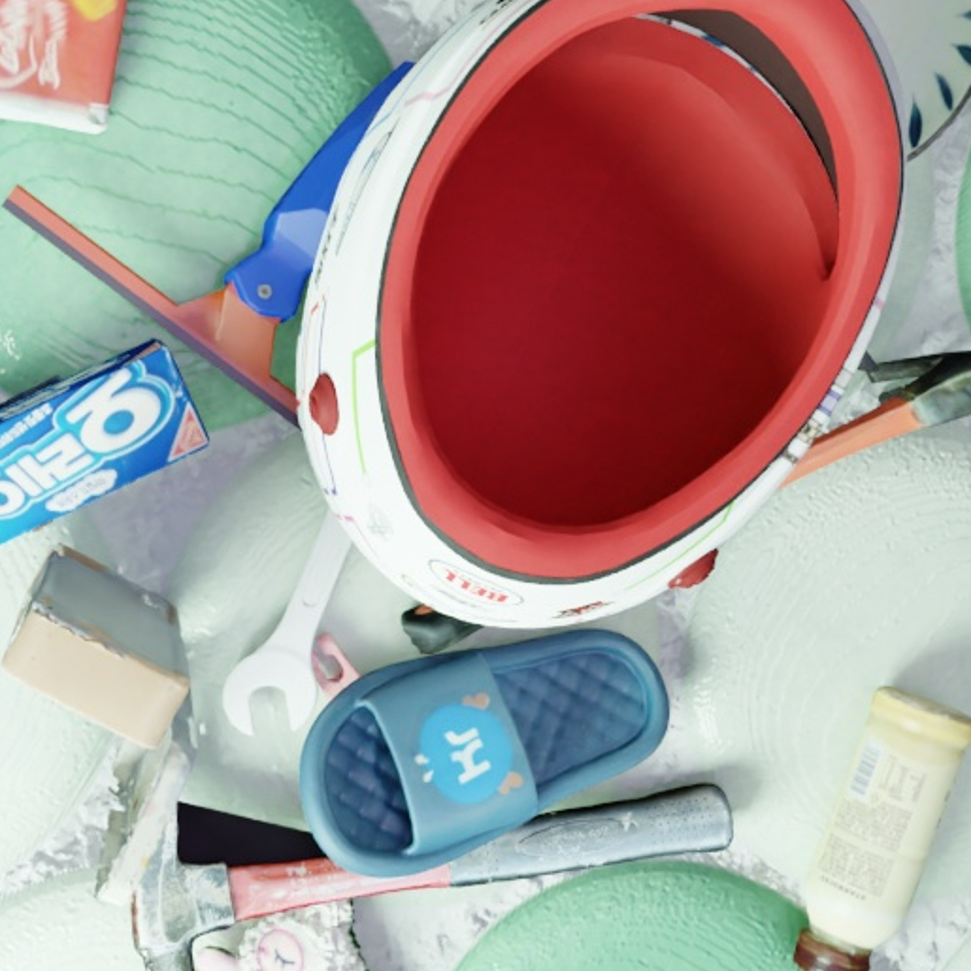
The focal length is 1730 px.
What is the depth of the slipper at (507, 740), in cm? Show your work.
Edges: (302, 805), (664, 683)
Real size across the line of sight ≈ 19.4 cm
Size in the image = √((664 − 302)² + (805 − 683)²) = 382 px
Distance from the camera = focal length × real size ÷ size in the image = 1730 × 19.4 ÷ 382 = 87.9 cm
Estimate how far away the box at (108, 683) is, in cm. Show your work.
Edges: (48, 556), (163, 837)
Real size across the line of sight ≈ 13.8 cm
Size in the image = √((163 − 48)² + (837 − 556)²) = 304 px
Distance from the camera = focal length × real size ÷ size in the image = 1730 × 13.8 ÷ 304 = 78.5 cm
